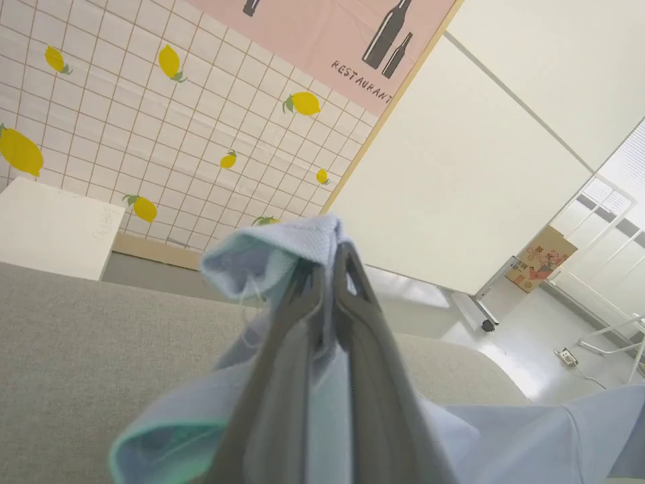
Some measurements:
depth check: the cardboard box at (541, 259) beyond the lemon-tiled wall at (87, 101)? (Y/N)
Y
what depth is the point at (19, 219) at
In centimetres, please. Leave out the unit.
59.1
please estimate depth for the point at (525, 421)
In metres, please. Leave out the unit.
0.272
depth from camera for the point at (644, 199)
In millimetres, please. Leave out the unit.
2703
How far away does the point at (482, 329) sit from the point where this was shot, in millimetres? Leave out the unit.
1677
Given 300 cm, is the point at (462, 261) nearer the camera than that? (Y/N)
Y
